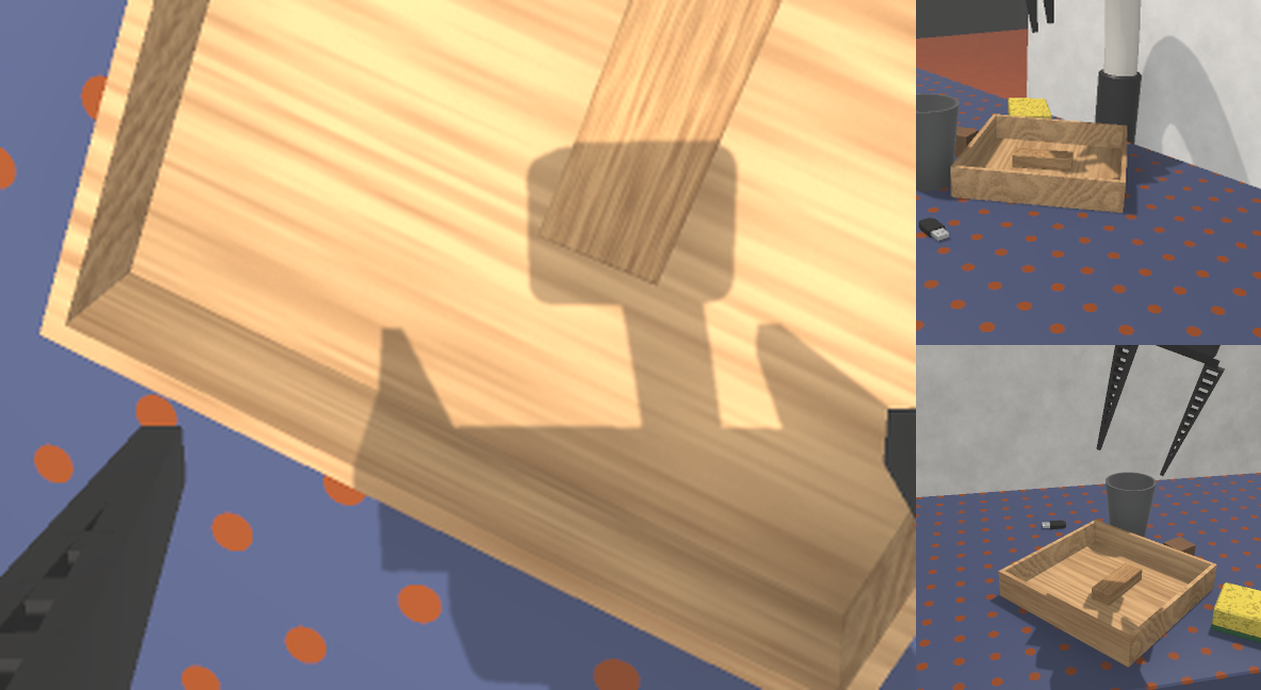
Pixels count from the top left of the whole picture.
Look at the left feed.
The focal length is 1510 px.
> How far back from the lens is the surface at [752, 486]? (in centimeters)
33.8 cm
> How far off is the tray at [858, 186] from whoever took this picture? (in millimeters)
304 mm
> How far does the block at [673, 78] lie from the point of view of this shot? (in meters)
0.288 m
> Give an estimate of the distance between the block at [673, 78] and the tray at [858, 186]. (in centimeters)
4.6 cm
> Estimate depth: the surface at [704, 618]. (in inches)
12.8 in
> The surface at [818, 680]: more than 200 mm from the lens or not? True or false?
true
